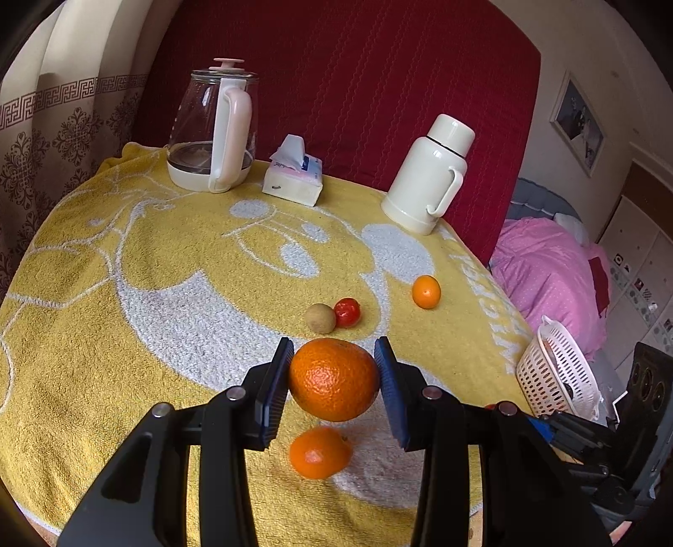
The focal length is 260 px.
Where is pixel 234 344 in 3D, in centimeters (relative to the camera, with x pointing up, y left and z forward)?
(-5.5, 8.2, 19.8)

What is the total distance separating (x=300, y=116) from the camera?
0.790 metres

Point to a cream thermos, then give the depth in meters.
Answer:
(429,177), 0.438 meters

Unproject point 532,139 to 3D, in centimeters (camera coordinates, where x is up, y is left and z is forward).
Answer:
(96.5, -139.5, 121.5)

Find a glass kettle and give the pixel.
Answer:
(213, 131)

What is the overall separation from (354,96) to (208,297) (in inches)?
35.85

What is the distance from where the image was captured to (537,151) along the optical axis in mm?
1265

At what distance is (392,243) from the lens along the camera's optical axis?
41.7 centimetres

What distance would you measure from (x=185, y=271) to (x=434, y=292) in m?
0.290

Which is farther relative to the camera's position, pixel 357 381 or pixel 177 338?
pixel 177 338

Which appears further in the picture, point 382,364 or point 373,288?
point 373,288

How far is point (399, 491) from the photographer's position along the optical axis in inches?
5.52

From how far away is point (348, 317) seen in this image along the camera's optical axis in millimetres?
244

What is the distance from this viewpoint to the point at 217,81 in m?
0.248

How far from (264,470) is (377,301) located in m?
0.222

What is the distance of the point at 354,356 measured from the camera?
0.104m

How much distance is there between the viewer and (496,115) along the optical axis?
2.949ft

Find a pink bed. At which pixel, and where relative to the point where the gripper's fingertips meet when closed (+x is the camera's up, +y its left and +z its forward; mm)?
[547,274], offset (52, -1071, 840)

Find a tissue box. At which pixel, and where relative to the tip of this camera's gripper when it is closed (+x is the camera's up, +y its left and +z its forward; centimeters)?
[292,179], offset (19.1, 6.5, 25.8)

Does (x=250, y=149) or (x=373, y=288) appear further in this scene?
(x=250, y=149)

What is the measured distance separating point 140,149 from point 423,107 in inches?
39.43

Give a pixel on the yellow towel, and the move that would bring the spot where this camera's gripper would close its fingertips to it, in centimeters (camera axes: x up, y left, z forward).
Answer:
(168, 269), offset (4.2, 16.5, 9.2)
